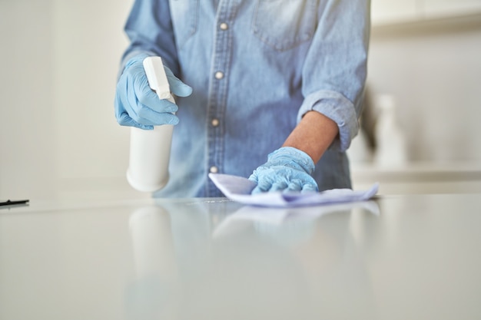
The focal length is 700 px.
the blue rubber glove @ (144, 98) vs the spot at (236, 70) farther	the spot at (236, 70)
